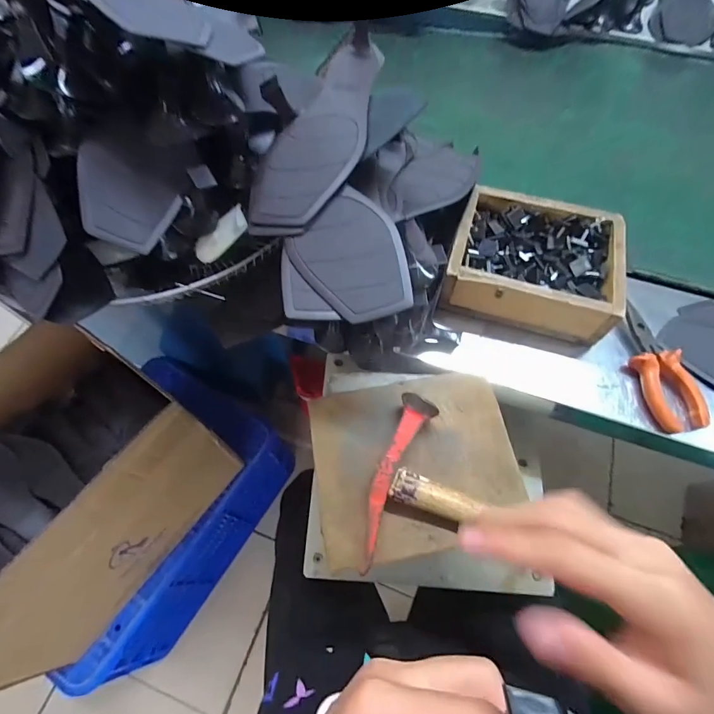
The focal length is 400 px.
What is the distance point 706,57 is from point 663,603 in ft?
3.244

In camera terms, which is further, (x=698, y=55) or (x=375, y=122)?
(x=698, y=55)

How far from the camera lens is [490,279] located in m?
0.412

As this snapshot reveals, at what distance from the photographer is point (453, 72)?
759mm

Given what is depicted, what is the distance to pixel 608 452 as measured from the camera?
1.135 m

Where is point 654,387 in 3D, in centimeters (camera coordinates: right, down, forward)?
(30.5, 3.1, 40.7)

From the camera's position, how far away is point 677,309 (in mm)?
471

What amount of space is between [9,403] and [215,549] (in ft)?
1.706

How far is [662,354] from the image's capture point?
1.387 ft

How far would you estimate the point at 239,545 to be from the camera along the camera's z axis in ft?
3.313

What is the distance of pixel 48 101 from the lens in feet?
1.126

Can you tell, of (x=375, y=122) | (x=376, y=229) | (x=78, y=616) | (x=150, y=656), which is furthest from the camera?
(x=150, y=656)

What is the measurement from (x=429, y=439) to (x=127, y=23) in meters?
0.390

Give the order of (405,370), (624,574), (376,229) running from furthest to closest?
(405,370) > (376,229) > (624,574)

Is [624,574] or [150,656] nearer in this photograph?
[624,574]

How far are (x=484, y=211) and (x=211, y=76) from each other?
320mm

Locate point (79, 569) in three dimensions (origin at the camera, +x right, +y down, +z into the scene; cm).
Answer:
(-39.4, 30.2, 56.4)

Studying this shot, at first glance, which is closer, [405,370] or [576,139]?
[405,370]

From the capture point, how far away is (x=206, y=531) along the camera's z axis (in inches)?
32.92

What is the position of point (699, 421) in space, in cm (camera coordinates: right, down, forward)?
(34.4, 6.5, 39.9)

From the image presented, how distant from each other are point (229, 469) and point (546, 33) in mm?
1056

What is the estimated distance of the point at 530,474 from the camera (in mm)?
499

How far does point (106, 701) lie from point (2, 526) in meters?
0.691
